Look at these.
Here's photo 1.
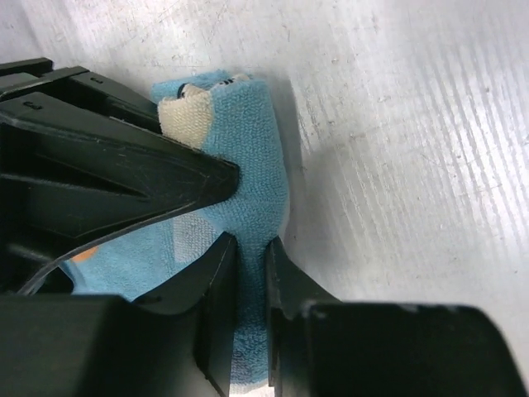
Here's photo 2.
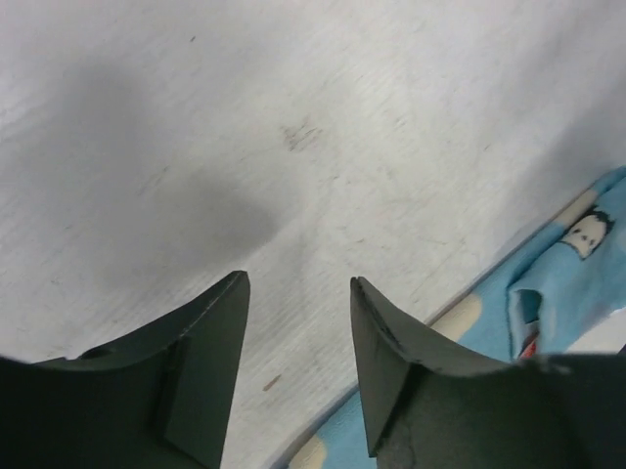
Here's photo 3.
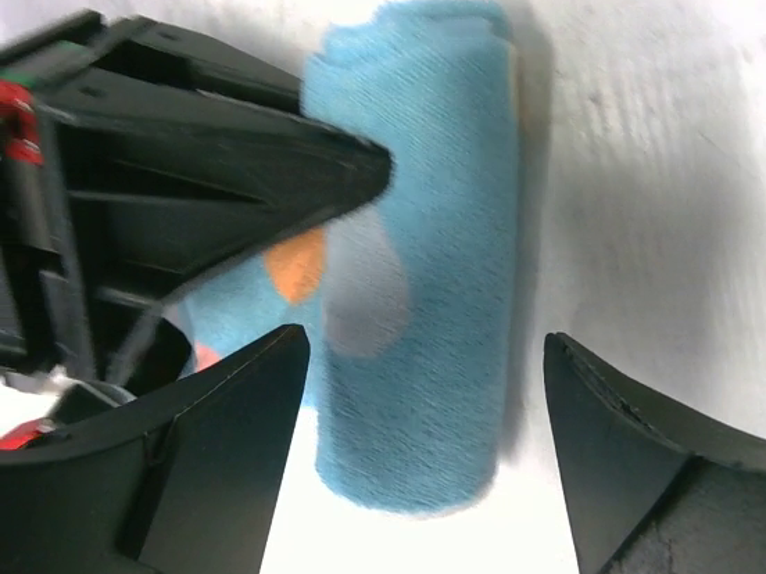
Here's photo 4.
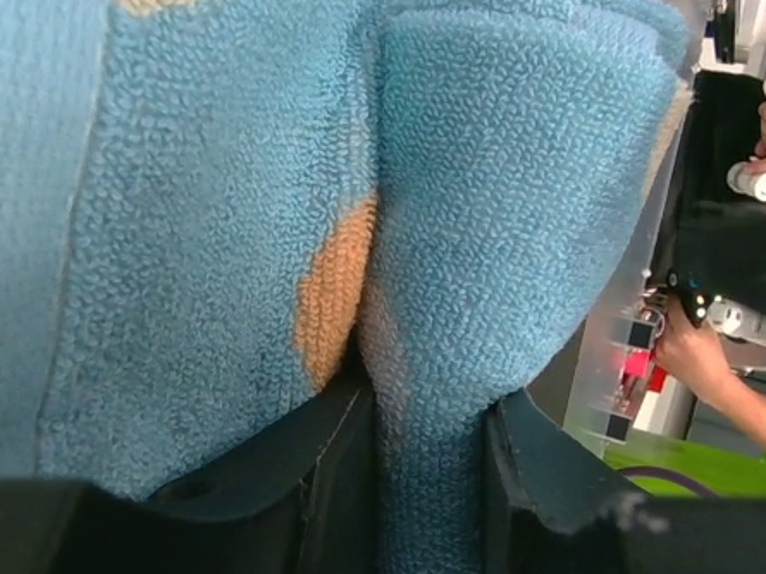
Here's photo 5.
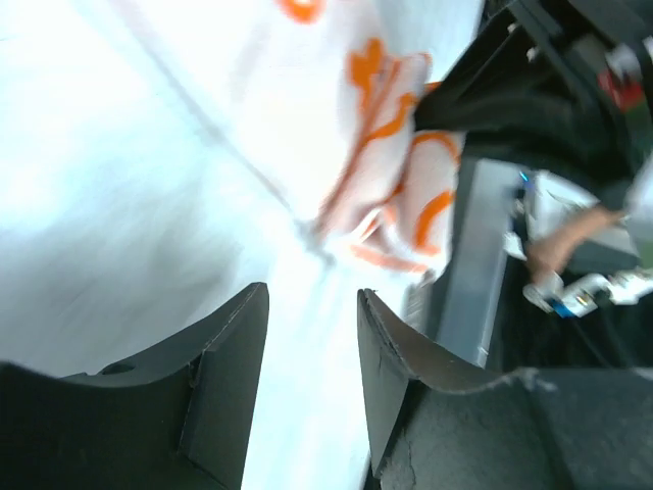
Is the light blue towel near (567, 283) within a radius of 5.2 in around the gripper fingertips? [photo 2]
no

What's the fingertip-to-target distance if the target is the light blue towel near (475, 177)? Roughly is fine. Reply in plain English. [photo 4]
The gap between the jaw tips and the light blue towel near (475, 177) is about 2 in.

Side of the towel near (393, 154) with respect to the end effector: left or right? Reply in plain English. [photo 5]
To center on the towel near (393, 154), the arm must translate right.

